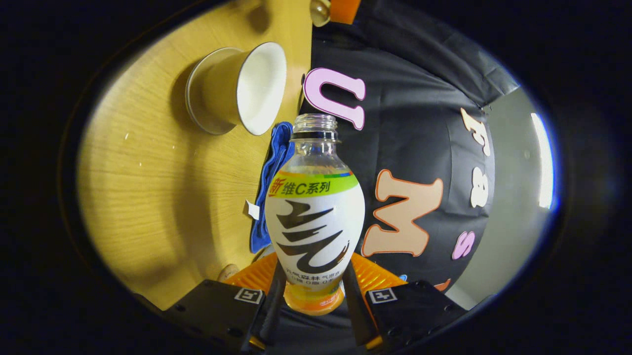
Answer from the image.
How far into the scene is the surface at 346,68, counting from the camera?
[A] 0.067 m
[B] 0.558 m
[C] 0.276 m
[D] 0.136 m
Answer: [B] 0.558 m
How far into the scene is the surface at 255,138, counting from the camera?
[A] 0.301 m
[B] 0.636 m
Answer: [A] 0.301 m
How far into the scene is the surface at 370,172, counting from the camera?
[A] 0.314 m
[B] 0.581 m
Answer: [B] 0.581 m
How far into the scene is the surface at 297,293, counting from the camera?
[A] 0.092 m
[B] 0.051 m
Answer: [A] 0.092 m
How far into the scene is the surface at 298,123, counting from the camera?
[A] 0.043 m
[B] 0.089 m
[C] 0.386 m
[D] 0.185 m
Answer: [B] 0.089 m
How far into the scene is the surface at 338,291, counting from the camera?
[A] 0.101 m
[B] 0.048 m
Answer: [A] 0.101 m
